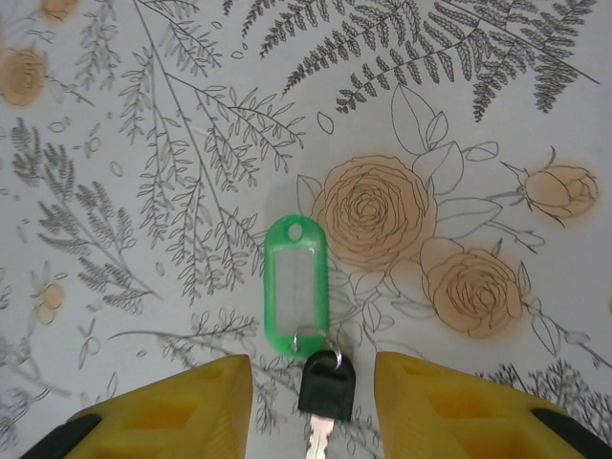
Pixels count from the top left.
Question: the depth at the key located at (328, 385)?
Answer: around 12.0 cm

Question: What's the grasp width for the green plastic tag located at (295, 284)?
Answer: around 2.3 cm

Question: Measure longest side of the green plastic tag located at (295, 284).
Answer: around 5.0 cm

